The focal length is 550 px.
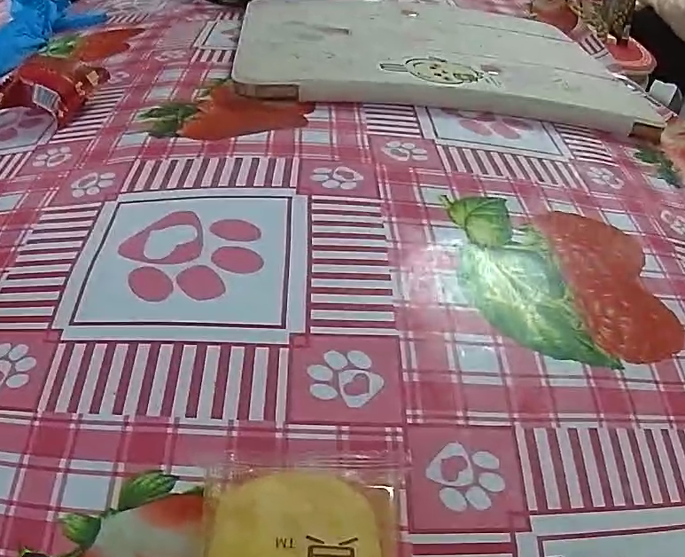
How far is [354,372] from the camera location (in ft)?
0.470

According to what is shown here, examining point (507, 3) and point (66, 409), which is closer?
point (66, 409)

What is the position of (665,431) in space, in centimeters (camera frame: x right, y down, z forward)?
(9.6, 3.9, 13.7)

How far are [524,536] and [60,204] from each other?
0.195 meters

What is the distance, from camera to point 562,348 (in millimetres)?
156

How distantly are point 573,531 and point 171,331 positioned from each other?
0.120m

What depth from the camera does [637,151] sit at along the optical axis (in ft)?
0.890

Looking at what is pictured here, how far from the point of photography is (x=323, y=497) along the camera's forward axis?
103mm

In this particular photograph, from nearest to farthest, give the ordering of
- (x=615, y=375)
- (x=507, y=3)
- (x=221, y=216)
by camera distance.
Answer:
1. (x=615, y=375)
2. (x=221, y=216)
3. (x=507, y=3)

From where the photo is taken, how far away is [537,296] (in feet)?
0.562

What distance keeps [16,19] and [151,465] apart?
413 mm

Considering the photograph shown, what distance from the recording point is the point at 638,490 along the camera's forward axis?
0.122 meters

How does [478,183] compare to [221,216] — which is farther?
[478,183]

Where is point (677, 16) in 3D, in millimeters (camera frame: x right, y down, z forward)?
(1028, -873, 1325)

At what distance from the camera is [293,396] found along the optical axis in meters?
0.136

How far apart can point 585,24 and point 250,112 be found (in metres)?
0.331

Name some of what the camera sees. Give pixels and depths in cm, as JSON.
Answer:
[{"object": "white board", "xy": [428, 59], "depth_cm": 29.4}]

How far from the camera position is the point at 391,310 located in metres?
0.161
